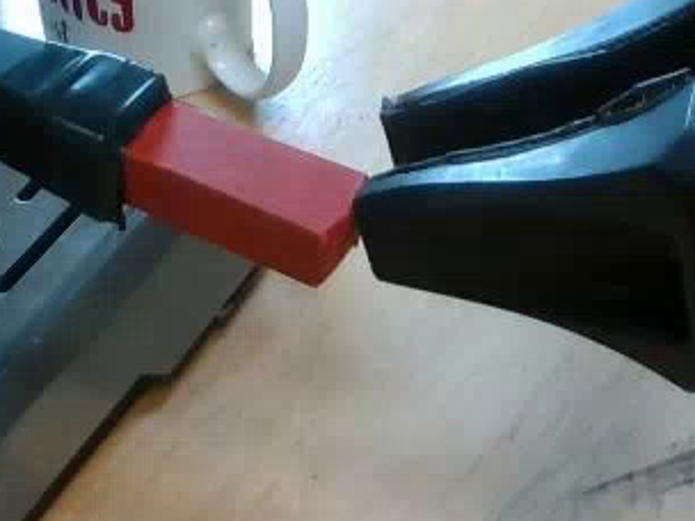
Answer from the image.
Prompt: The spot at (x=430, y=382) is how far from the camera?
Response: Close to 0.437 m.

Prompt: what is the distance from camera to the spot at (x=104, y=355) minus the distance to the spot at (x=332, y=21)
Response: Around -0.183 m, I think.

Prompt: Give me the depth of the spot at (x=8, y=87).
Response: About 0.280 m from the camera.

